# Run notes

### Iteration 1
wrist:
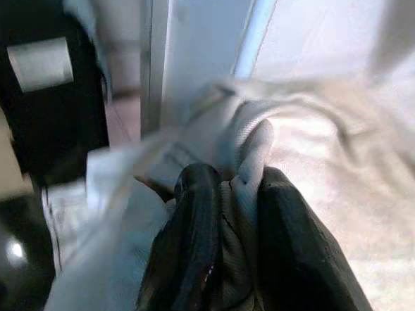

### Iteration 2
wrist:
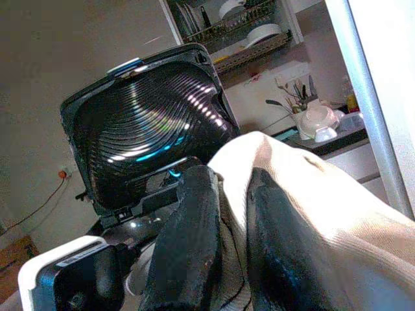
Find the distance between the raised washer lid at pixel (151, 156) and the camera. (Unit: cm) 70.9
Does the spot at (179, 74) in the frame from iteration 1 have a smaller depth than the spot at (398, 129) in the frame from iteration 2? no
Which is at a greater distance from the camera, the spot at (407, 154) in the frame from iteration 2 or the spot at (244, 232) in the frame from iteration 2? spot at (407, 154) in the frame from iteration 2
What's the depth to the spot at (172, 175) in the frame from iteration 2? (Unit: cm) 72.7
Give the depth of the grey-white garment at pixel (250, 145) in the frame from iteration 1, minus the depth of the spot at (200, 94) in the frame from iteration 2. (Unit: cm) -57.8
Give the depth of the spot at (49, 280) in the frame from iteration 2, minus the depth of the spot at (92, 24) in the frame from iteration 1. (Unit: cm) -22.0
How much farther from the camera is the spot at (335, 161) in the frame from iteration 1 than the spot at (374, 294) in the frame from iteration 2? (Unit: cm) 6.3
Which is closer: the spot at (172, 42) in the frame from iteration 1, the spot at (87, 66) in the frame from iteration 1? spot at (172, 42) in the frame from iteration 1
